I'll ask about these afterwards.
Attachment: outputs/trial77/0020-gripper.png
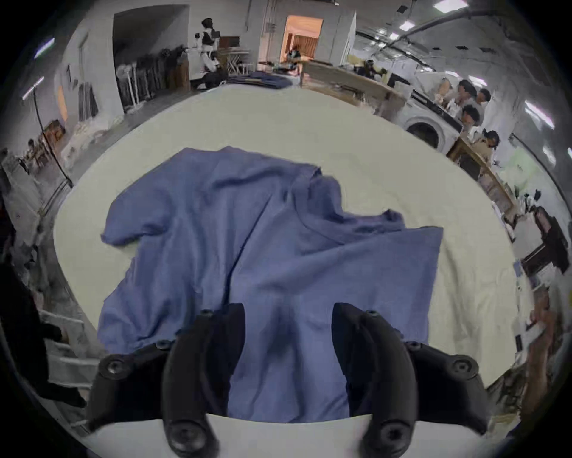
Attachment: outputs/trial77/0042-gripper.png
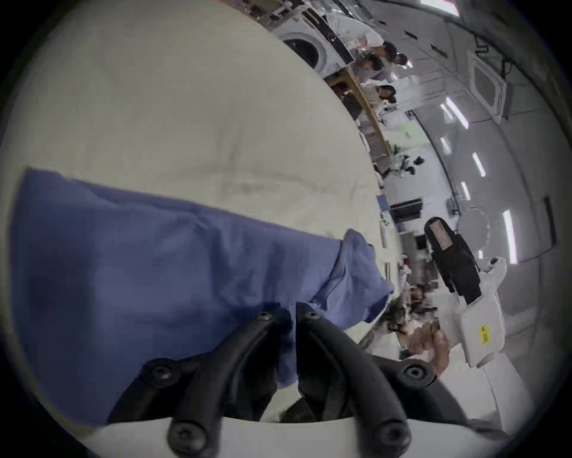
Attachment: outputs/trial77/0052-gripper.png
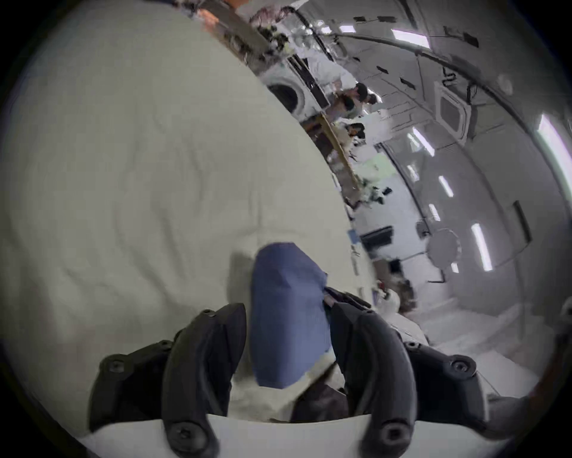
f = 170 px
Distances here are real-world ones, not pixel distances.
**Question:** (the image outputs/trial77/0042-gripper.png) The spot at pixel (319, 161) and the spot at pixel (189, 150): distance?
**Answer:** about 22.6 cm

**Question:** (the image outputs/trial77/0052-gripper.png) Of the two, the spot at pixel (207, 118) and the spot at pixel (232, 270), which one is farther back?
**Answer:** the spot at pixel (207, 118)

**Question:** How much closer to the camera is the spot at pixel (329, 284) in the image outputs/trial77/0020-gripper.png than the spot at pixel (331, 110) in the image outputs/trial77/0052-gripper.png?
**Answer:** 174.4 cm

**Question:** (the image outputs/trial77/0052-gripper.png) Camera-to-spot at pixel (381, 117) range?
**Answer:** about 502.0 cm

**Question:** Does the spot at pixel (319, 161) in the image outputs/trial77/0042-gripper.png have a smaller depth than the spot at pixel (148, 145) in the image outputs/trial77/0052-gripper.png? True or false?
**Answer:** false

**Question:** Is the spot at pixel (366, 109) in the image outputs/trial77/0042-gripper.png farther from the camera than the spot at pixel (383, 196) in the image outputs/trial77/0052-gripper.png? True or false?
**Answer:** false

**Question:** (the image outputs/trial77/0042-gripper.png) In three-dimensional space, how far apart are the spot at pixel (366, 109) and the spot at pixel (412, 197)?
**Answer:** about 377.2 cm

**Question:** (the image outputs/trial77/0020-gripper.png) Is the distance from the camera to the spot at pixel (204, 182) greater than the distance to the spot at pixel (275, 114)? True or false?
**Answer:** false

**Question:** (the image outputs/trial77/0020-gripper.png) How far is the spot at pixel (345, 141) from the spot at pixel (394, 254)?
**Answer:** about 27.5 cm

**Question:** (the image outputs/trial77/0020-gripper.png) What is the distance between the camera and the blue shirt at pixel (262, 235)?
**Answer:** about 18.8 cm

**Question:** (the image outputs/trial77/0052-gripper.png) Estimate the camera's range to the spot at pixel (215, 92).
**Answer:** about 22.8 cm

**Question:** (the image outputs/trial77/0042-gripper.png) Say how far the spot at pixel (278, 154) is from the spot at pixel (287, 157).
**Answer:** about 1.6 cm

